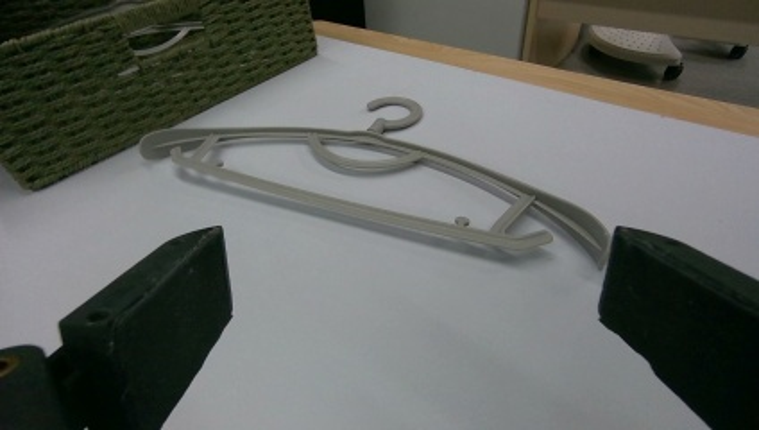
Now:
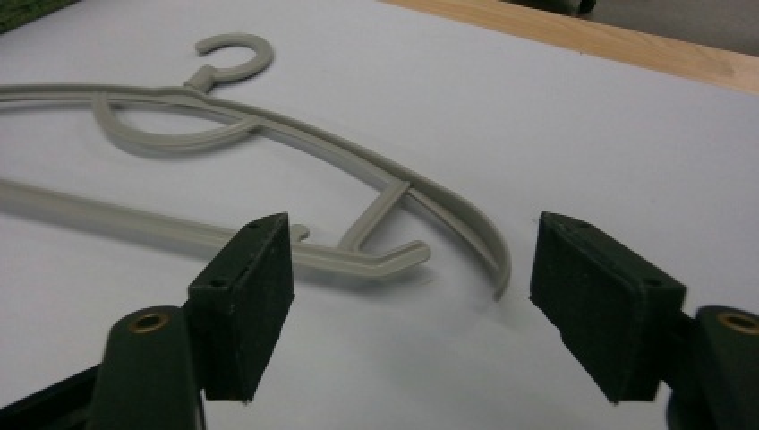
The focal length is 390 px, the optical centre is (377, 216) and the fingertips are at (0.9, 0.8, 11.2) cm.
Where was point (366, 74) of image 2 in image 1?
[492, 127]
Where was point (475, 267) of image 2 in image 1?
[582, 252]
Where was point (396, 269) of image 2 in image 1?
[530, 245]
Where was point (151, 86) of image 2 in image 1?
[346, 130]
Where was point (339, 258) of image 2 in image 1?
[491, 237]
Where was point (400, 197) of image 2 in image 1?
[527, 206]
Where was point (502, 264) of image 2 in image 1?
[604, 248]
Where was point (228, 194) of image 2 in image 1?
[406, 199]
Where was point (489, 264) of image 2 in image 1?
[595, 248]
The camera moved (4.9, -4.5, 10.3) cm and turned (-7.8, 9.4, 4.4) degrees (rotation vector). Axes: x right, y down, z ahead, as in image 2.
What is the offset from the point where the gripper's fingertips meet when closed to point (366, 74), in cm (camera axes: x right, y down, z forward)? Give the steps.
Same point in image 1: (492, 127)
Lens distortion: small
Without the rotation = (492, 127) rotated by (7.8, -9.4, -4.4) degrees = (419, 67)
Parallax in x = 419 - 366 = 53 px
Pixels from centre = 419 - 377 = 42 px
Depth = (focal length * move right - pixels from centre * move ahead) / parallax = (390 * 4.9 - 42 * 10.3) / 53 = (1911 - 432.6) / 53 = 1478.4 / 53 = 27.9 cm
Right of the camera = (x - centre x) * depth / focal length = (366 - 377) * 27.9 / 390 = -0.8 cm
Down from the camera = (y - centre y) * depth / focal length = (74 - 216) * 27.9 / 390 = -10.2 cm
From the fingertips = (right, down, depth) - fingertips = (-0.8, -10.2, 27.9) - (0.9, 0.8, 11.2) = (-1.7, -11.0, 16.7) cm
If I closed now, would that point be between the fingertips? no
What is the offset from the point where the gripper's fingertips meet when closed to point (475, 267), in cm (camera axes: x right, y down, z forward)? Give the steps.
Same point in image 1: (582, 252)
Lens distortion: small
Without the rotation = (582, 252) rotated by (7.8, -9.4, -4.4) degrees = (506, 186)
Parallax in y = 186 - 267 = -81 px
Pixels from centre = 186 - 216 = -30 px
Depth = (focal length * move down - pixels from centre * move ahead) / parallax = (390 * (-4.5) - (-30) * 10.3) / (-81) = (-1755 - (-309)) / (-81) = -1446 / (-81) = 17.9 cm
Right of the camera = (x - centre x) * depth / focal length = (475 - 377) * 17.9 / 390 = 4.5 cm
Down from the camera = (y - centre y) * depth / focal length = (267 - 216) * 17.9 / 390 = 2.3 cm
From the fingertips = (right, down, depth) - fingertips = (4.5, 2.3, 17.9) - (0.9, 0.8, 11.2) = (3.6, 1.5, 6.7) cm
If I closed now, would that point be between the fingertips? no
